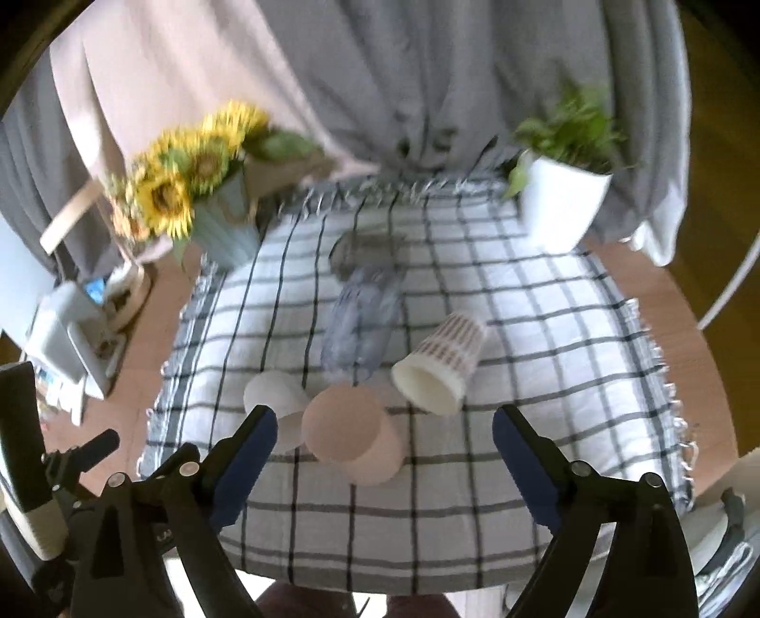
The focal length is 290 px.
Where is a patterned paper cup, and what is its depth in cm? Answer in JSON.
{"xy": [433, 376], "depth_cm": 24.3}
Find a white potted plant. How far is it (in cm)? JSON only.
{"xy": [560, 178], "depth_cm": 29.7}
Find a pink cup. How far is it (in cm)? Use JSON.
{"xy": [349, 432], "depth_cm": 18.5}
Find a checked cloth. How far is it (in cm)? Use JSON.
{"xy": [568, 351], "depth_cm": 30.6}
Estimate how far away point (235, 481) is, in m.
0.075
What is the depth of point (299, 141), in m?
0.389
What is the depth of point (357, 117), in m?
0.406
